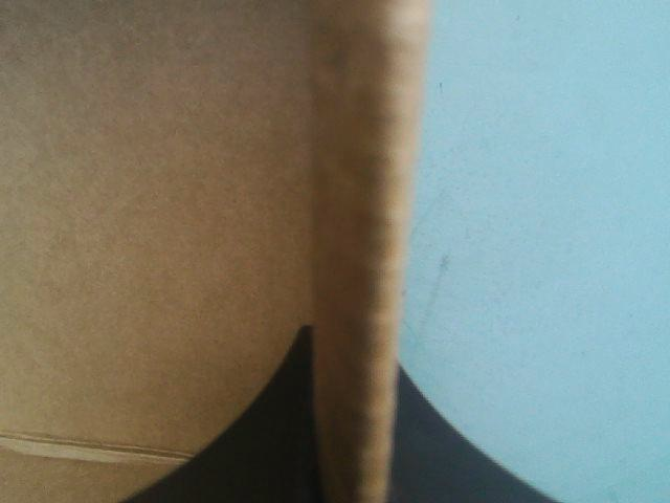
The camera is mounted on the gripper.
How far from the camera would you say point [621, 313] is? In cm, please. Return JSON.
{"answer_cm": 36.9}
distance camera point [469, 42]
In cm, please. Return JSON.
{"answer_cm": 42.5}
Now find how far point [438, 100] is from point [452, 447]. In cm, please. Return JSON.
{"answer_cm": 37.1}
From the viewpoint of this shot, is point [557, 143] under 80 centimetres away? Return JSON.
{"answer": true}
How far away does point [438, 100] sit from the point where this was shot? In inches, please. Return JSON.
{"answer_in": 16.3}
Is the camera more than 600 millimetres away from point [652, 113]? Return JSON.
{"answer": false}
